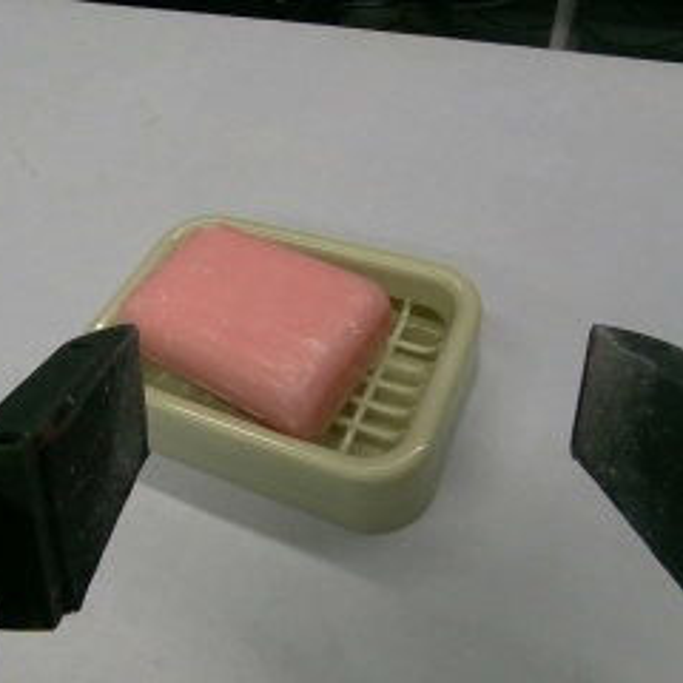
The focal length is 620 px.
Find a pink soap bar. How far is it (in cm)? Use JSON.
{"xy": [257, 320], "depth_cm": 18.6}
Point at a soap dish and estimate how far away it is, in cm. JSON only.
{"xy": [357, 476], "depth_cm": 16.6}
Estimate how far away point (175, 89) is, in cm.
36.8
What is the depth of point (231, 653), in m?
0.172
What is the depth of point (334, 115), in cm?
33.0
